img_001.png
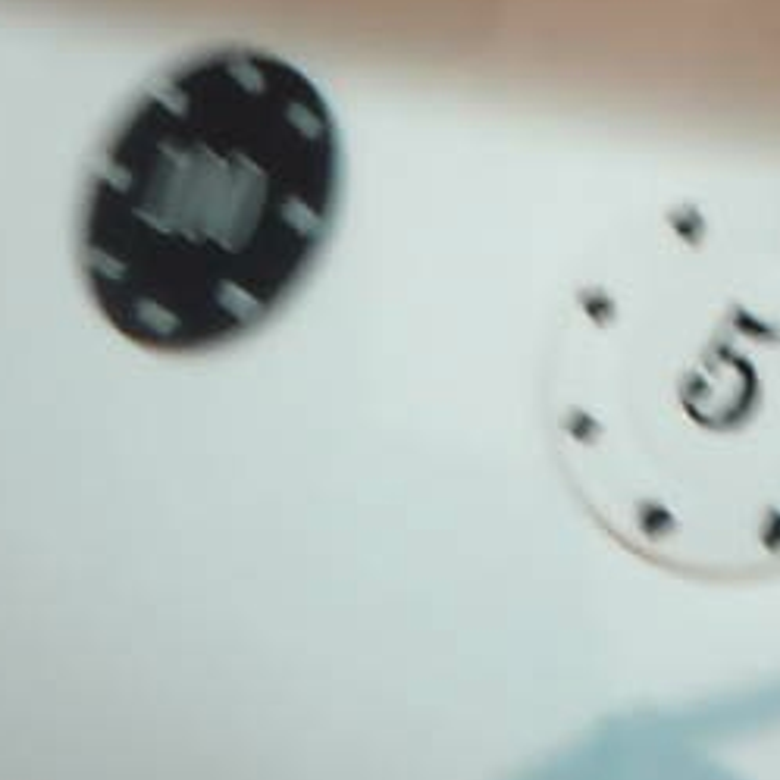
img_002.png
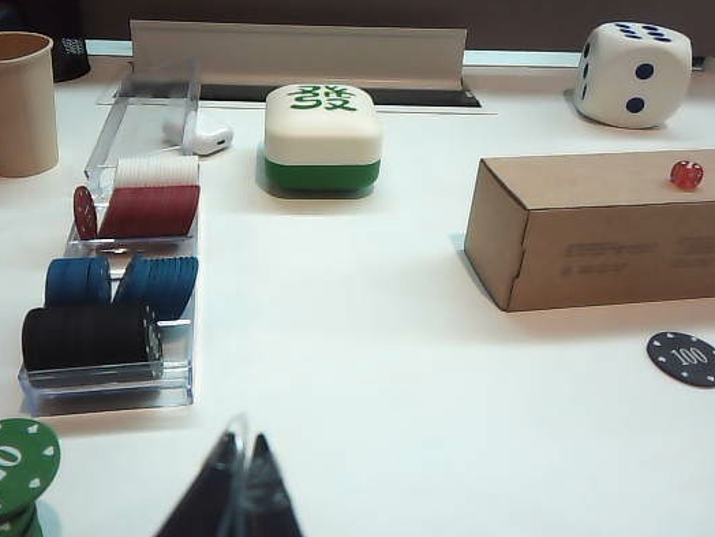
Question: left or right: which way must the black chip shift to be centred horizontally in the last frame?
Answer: left

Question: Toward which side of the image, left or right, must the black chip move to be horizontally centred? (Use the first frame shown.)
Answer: right

